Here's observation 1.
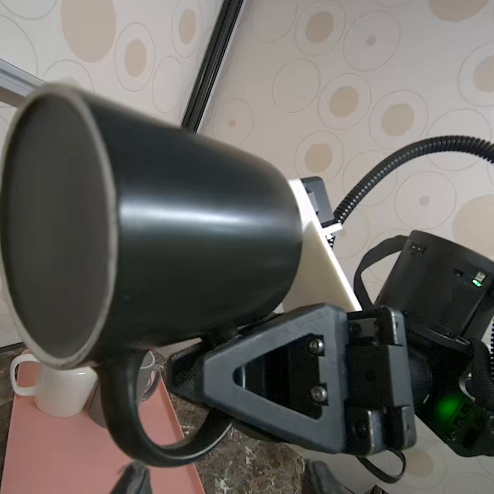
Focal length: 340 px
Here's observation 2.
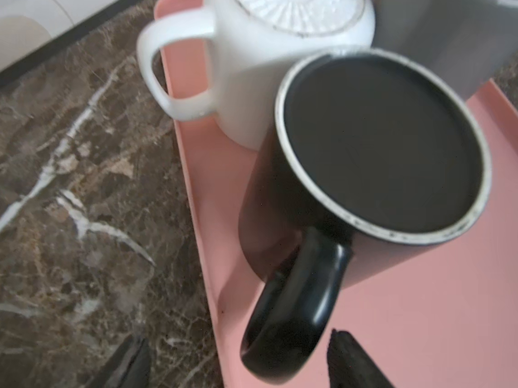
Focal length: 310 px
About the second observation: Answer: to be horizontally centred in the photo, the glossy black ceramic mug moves left.
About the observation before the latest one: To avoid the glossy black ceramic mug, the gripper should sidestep right.
